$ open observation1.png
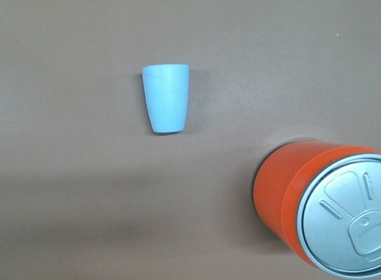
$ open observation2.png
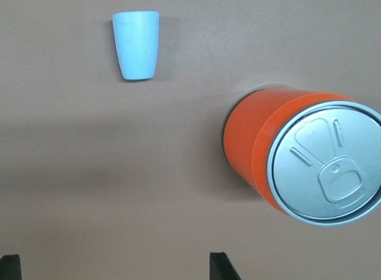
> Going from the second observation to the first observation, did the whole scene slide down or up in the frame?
Down
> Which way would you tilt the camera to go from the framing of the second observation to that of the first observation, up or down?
Up
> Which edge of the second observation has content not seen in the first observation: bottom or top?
Bottom
